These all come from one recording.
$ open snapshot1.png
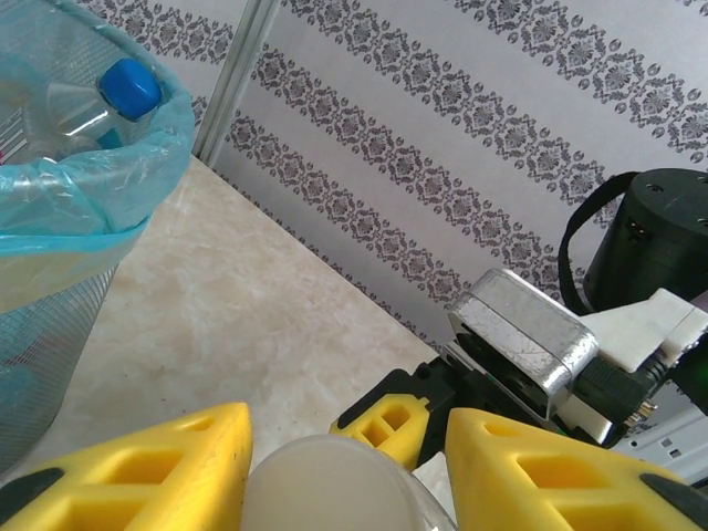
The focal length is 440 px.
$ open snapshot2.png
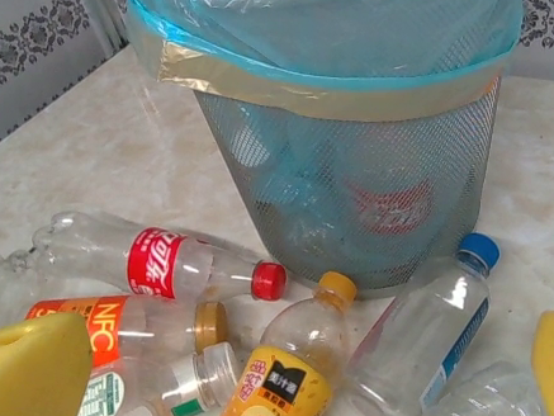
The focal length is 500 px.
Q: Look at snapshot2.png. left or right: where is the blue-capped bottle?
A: right
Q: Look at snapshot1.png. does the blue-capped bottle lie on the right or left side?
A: left
